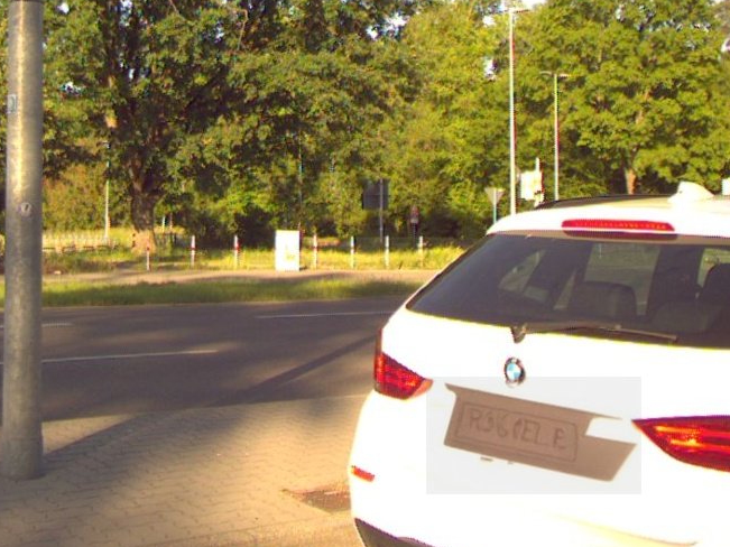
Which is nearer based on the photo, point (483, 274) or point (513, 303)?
point (513, 303)

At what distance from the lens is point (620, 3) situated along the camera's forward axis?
79267 mm

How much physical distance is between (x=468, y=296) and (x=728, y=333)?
655 mm

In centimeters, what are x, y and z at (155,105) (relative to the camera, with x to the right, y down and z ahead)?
(-832, -641, 4323)

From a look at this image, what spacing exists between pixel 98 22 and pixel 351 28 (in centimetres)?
952

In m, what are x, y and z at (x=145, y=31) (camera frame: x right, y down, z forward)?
(-7.88, -8.38, 38.82)

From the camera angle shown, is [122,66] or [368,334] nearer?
[368,334]

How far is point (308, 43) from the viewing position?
4080 cm

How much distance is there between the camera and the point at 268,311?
15.6 metres

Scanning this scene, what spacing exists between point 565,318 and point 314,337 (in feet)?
2.62

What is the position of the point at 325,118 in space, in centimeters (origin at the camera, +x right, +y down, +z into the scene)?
(-161, -584, 4346)

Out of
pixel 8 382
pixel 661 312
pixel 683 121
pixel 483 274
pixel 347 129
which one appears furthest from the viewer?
pixel 683 121

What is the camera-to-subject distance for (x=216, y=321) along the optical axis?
14026 millimetres

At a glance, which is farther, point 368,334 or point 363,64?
point 363,64

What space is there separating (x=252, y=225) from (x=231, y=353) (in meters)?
42.6

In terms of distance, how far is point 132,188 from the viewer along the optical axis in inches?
1710

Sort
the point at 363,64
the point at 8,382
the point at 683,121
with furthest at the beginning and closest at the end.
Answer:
the point at 683,121, the point at 363,64, the point at 8,382

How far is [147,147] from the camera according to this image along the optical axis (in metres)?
41.2

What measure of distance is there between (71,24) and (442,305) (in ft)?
110

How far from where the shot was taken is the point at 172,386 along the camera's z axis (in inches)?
340

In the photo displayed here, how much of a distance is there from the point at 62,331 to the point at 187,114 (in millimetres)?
34482

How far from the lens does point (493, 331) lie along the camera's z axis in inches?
120

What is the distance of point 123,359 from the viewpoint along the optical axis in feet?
33.3
